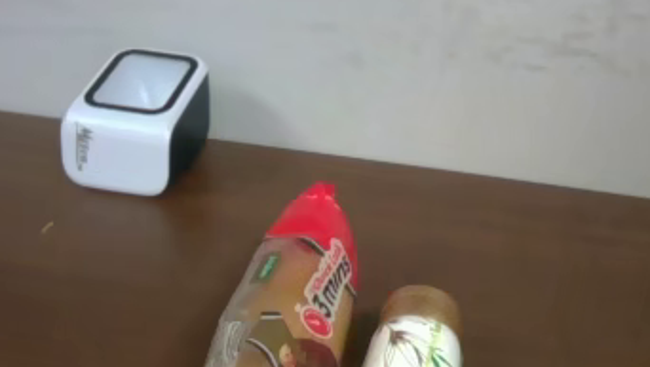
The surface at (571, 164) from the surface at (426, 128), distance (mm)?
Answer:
Roughly 150 millimeters.
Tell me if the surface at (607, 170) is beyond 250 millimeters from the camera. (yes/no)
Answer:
yes
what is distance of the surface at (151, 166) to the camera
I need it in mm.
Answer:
I'd say 525 millimeters.
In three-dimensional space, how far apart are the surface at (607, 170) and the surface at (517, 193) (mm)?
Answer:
Around 98 millimeters.
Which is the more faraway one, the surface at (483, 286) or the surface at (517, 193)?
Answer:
The surface at (517, 193) is farther.
